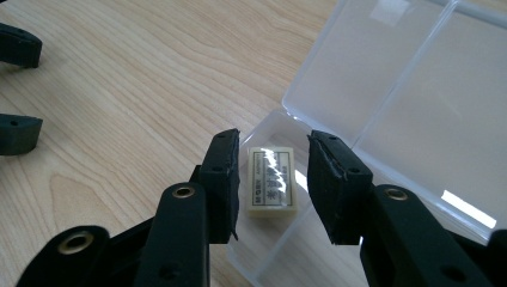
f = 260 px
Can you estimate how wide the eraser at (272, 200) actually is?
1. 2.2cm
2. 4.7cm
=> 1.
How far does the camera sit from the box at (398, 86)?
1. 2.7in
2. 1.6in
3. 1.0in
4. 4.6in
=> 4.
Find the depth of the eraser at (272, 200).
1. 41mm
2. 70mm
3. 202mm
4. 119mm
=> 4.
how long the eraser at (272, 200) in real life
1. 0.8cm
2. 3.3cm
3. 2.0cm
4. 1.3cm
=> 2.
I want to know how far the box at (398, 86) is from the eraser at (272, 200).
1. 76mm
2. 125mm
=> 1.
